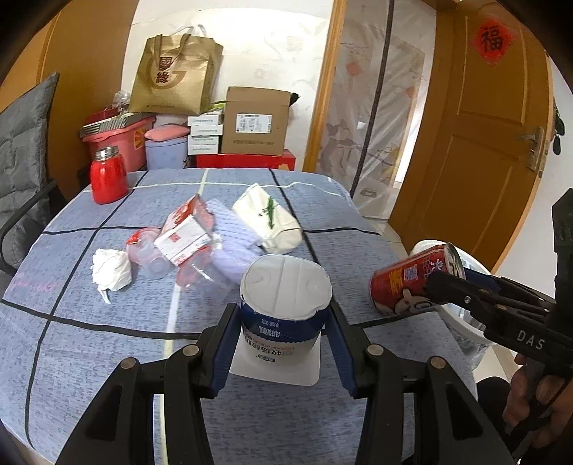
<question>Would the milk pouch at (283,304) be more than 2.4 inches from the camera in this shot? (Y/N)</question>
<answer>Y</answer>
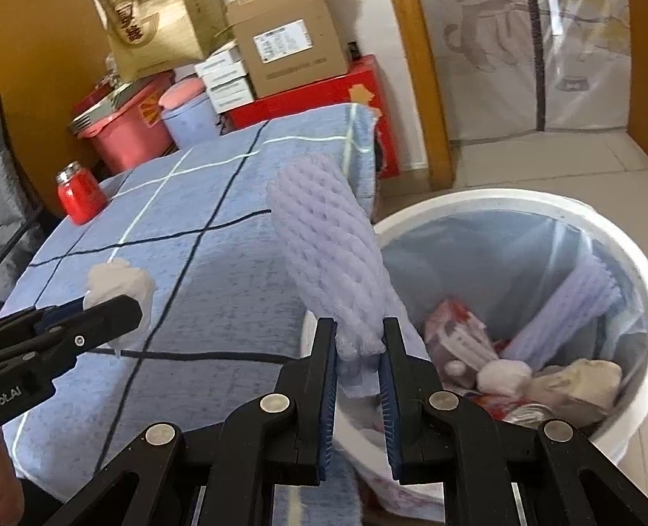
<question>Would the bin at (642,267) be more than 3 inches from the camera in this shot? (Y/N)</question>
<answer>Y</answer>
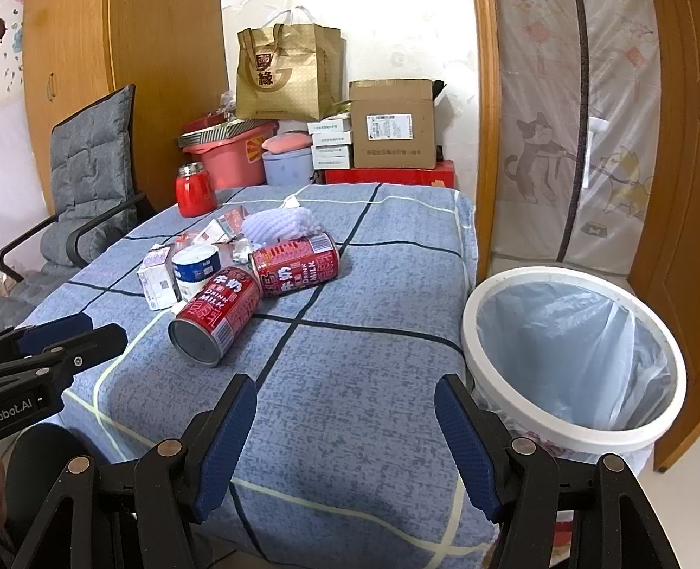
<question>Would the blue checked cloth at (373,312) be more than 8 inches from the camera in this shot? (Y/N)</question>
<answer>Y</answer>
